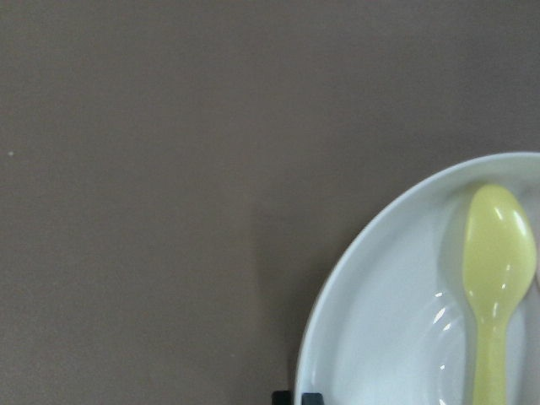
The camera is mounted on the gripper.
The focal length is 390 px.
Query: How far apart are the point at (x=503, y=38) and the point at (x=389, y=363) in real space, point to point, in cm? Digits only.
Result: 15.1
Query: Which of the point at (x=451, y=153) and the point at (x=41, y=23) is at the greater distance from the camera?
Result: point at (x=451, y=153)
Query: Find the distance between the point at (x=503, y=38) and the camera. (in cm) Digits only.
Result: 17.2
Query: Please estimate how far the point at (x=504, y=374) lies from the point at (x=370, y=269). (in cm) Digits only.
Result: 7.6
Query: how far is it the point at (x=451, y=153) to the point at (x=41, y=23)
(in cm) Digits only.
Result: 17.4
Query: Determine whether the point at (x=504, y=374) is located at a distance greater than 11 cm from the camera.
Result: Yes.
Query: What's the depth of the point at (x=370, y=269) in this frame, in cm? Digits only.
Result: 16.4
